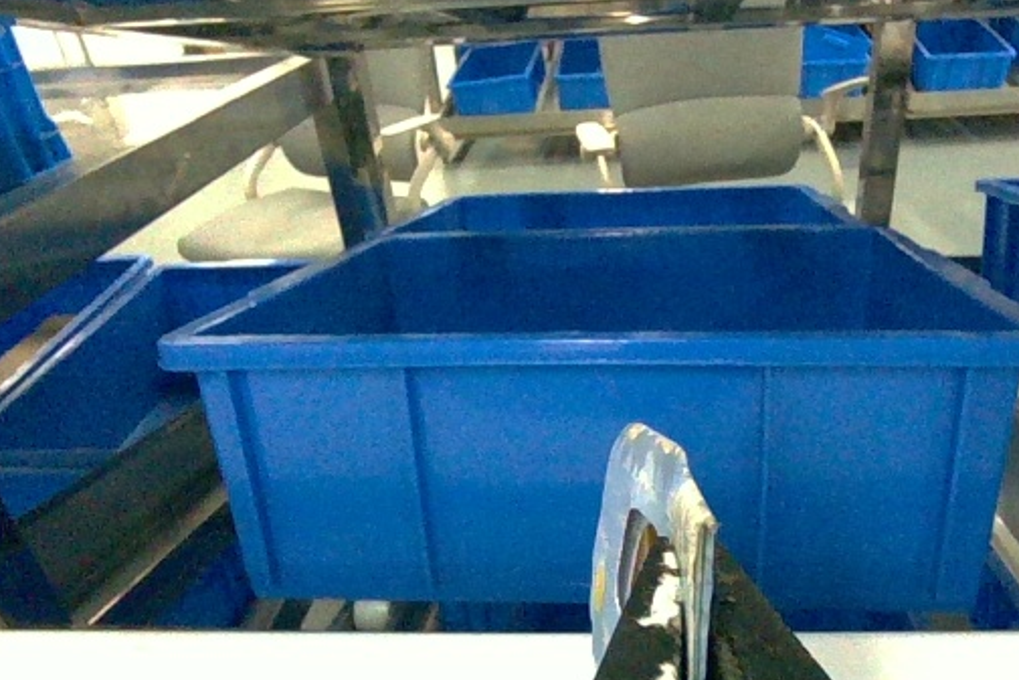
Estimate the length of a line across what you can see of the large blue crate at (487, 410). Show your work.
Actual span ≈ 43.2 cm
Endpoints: (205, 404), (1010, 422)
Apparent span = √((1010 − 205)² + (422 − 404)²) = 805 px
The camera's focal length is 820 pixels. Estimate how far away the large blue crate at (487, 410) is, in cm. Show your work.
Depth = focal length × actual span ÷ apparent span = 820 × 43.2 ÷ 805 = 44.0 cm
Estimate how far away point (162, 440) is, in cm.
63.1
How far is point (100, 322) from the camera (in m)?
1.09
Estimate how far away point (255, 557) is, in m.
0.48
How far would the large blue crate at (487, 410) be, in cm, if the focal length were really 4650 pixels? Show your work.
Depth = focal length × actual span ÷ apparent span = 4650 × 43.2 ÷ 805 = 249.5 cm
